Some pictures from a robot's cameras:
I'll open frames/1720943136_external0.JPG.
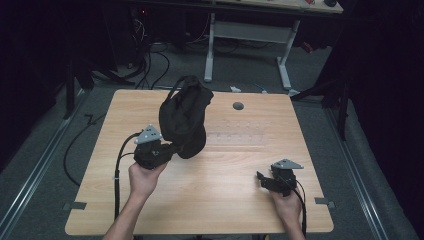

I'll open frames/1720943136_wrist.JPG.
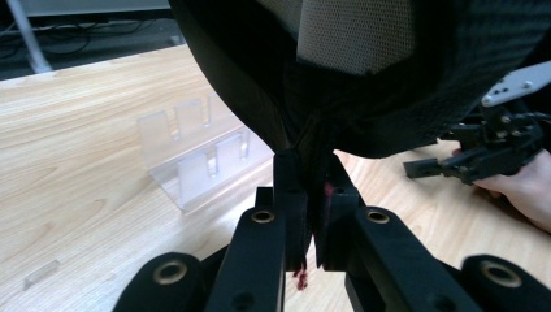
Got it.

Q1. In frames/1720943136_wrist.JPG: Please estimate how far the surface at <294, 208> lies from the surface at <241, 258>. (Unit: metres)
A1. 0.026 meters

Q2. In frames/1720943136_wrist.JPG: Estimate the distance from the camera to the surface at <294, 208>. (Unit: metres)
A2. 0.081 meters

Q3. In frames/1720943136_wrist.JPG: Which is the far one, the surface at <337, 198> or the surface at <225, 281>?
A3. The surface at <337, 198>

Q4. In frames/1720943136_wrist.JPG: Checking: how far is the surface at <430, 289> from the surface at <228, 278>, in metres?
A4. 0.038 meters

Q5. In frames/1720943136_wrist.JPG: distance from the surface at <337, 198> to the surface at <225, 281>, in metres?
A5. 0.040 meters

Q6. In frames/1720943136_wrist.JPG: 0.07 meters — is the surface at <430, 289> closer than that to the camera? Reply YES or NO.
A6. YES

